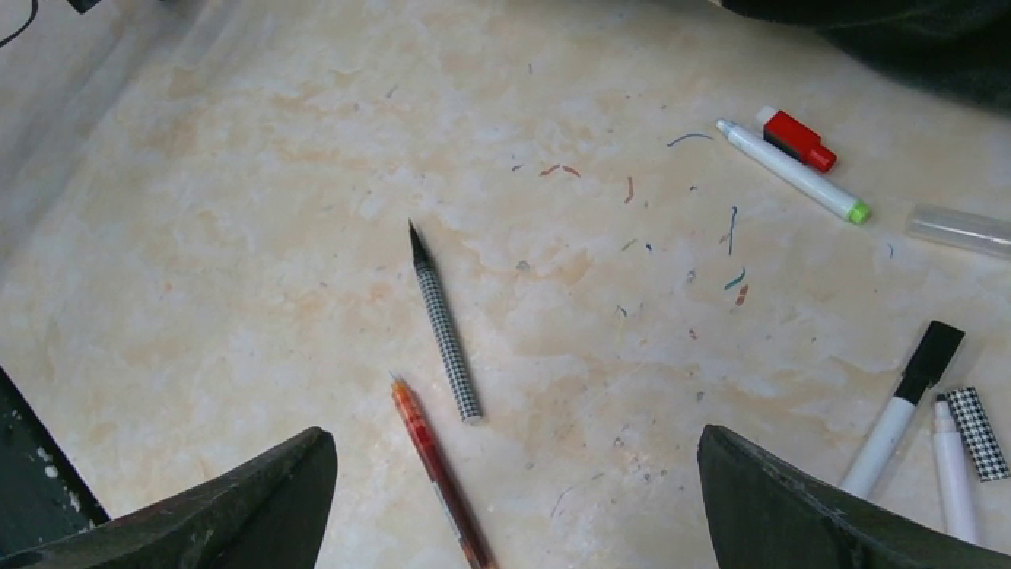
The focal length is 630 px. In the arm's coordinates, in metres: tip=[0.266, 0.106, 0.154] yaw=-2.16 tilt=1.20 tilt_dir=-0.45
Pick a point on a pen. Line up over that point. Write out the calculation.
Pen: at (467, 531)
Spot straight below the gripper: (627, 495)
Gap right in the picture: about -0.074 m
Gap up in the picture: about -0.015 m
Picture right, in the arm's axes = (cos(yaw), sin(yaw)) = (cos(-2.16), sin(-2.16)) = (-0.556, -0.831)
Picture up, in the arm's axes = (-sin(yaw), cos(yaw)) = (0.831, -0.556)
Move = gap right * picture right + gap up * picture up = -0.074 * (-0.556, -0.831) + (-0.015) * (0.831, -0.556) = (0.029, 0.070) m
New position = tip + move = (0.266, 0.106) + (0.029, 0.070) = (0.295, 0.176) m
Distance to move = sqrt(0.029^2 + 0.070^2) = 0.076 m
Lined up before the move (within 0.02 m)? 0.076 >= 0.02, so no
